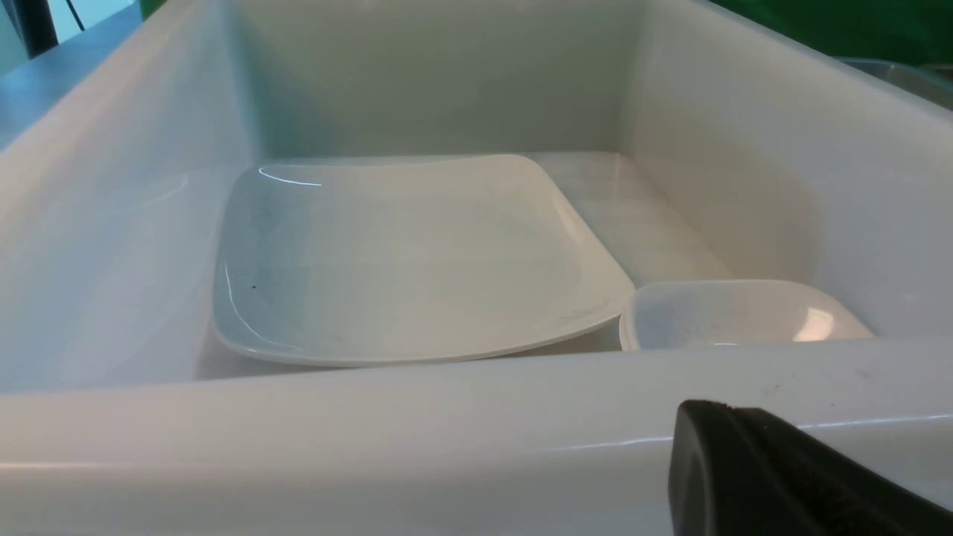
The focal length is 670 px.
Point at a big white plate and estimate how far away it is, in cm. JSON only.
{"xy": [435, 261], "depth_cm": 44.1}
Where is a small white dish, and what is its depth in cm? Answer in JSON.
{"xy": [739, 311], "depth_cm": 36.3}
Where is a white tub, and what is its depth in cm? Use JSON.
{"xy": [746, 164], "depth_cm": 44.2}
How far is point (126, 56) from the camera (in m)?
0.336
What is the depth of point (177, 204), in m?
0.363
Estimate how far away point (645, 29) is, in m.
0.564
